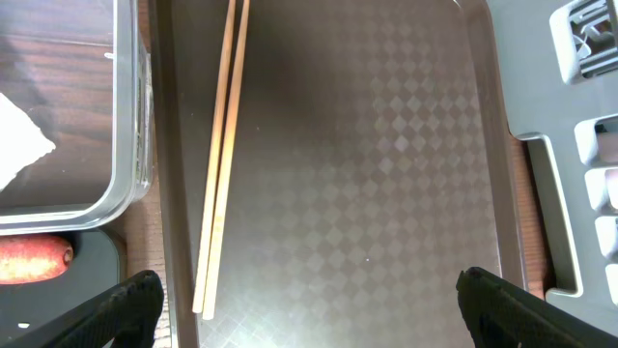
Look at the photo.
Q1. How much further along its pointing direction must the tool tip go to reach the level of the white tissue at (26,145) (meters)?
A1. 0.109

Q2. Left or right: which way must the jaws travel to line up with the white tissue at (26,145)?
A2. left

